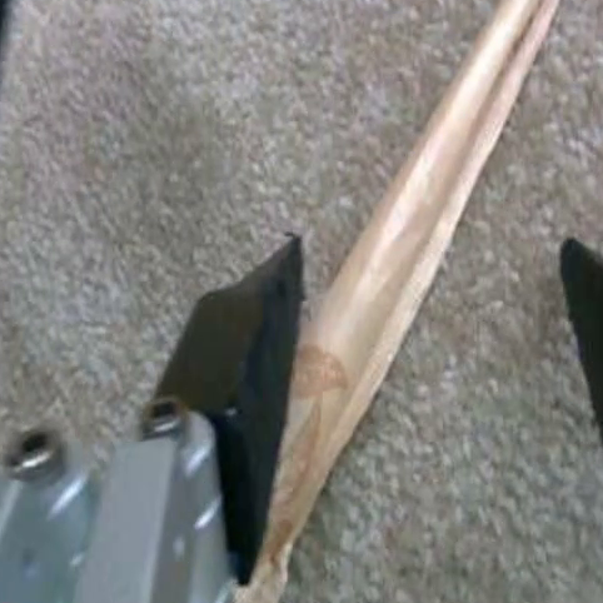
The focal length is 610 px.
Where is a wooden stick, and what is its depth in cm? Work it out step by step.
Pixel: (355, 333)
Endpoints: (380, 203), (451, 238)
Apparent span = √((451 − 380)² + (238 − 203)²) = 79 px
Actual span ≈ 1.9 cm
Depth = focal length × actual span / apparent span = 610 × 1.9 / 79 = 14.7 cm
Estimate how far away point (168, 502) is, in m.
0.070
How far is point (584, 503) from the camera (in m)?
0.127
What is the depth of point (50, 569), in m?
0.076
